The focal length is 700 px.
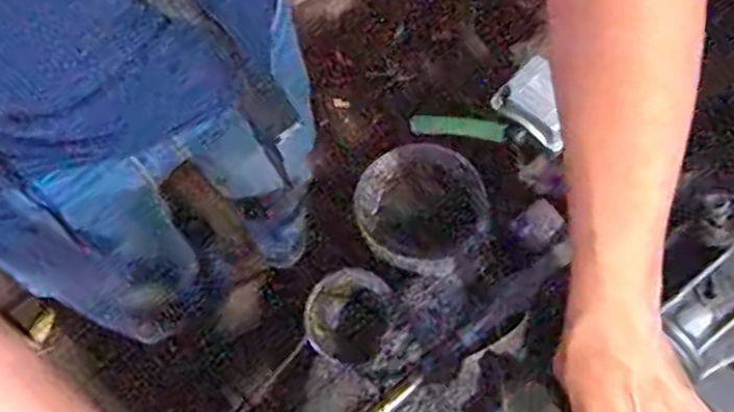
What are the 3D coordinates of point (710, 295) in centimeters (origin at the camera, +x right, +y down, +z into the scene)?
(25.0, 6.5, 48.9)

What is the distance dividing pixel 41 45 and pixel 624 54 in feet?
1.00

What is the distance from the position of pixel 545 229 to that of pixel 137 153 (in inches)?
13.42

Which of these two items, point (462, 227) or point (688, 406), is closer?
point (688, 406)

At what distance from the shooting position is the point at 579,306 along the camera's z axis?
15.44 inches

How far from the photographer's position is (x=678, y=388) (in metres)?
0.41

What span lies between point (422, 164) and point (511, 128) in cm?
10.0

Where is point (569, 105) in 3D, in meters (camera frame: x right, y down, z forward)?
(0.106, -0.052, 0.357)

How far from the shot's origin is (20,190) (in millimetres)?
518

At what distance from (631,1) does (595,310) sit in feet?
0.56

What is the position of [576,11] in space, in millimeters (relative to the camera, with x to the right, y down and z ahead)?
(100, -92, 326)

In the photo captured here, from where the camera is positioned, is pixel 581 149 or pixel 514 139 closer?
pixel 581 149

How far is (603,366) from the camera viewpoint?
405 millimetres

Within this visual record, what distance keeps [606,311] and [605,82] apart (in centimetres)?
13.2

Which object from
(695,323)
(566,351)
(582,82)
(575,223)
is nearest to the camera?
(582,82)

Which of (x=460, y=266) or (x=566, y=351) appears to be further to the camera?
(x=460, y=266)

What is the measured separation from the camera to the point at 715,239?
483 mm

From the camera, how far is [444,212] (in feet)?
2.08

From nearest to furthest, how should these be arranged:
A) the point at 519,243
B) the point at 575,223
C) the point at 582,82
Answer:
the point at 582,82, the point at 575,223, the point at 519,243

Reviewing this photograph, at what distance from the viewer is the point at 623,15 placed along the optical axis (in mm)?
308

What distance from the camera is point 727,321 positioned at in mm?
484

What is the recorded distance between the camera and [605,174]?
34.7 centimetres

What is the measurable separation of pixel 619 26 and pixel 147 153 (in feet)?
1.26
